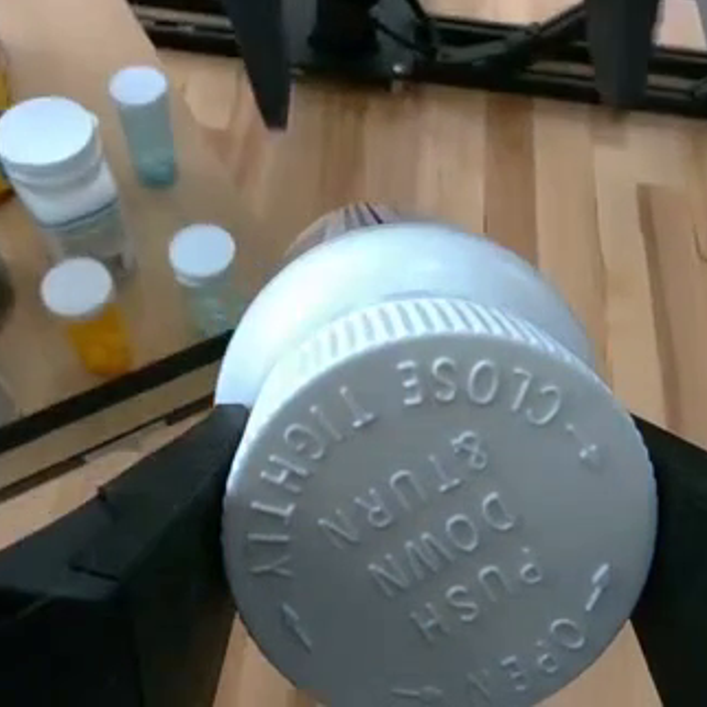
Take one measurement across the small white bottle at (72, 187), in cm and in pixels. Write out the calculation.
Physical size ≈ 3.5 cm
Endpoints: (25, 202), (112, 176)
Size in the image = √((112 − 25)² + (202 − 176)²) = 91 px
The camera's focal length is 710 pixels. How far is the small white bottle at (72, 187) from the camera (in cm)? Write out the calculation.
Depth = focal length × physical size / size in the image = 710 × 3.5 / 91 = 27.3 cm
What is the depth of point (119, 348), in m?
0.31
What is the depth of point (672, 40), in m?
0.70
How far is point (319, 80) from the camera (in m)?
0.64
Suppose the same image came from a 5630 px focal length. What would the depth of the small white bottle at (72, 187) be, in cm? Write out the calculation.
Depth = focal length × physical size / size in the image = 5630 × 3.5 / 91 = 216.5 cm
